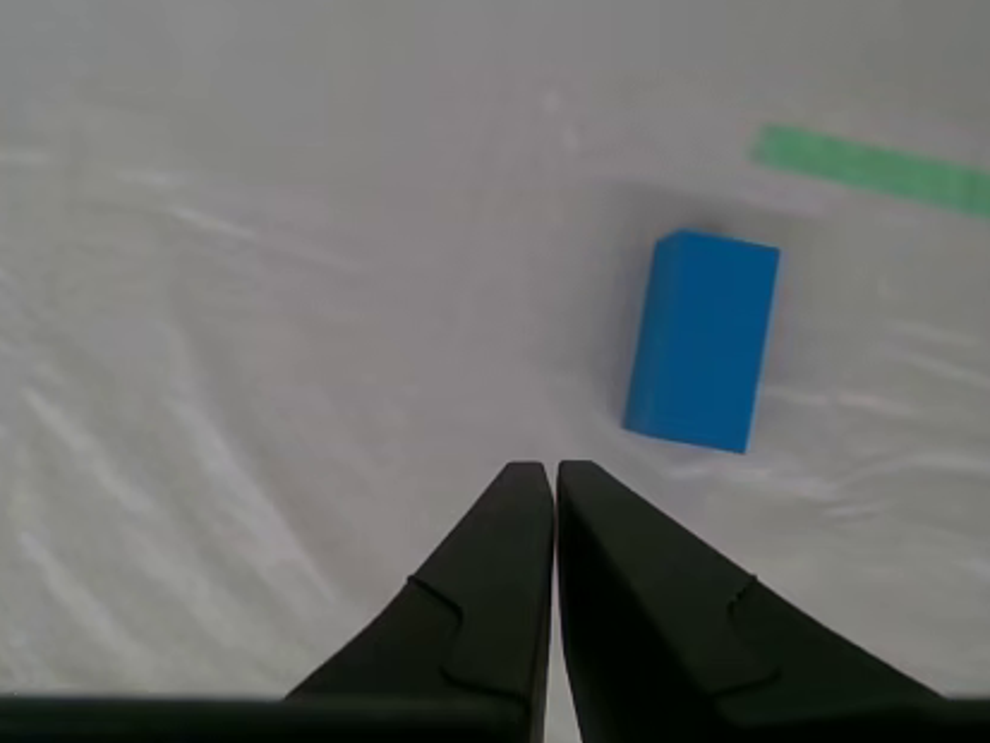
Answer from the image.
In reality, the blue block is 0.048 m wide.
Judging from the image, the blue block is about 0.079 m long.
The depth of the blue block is 0.356 m.
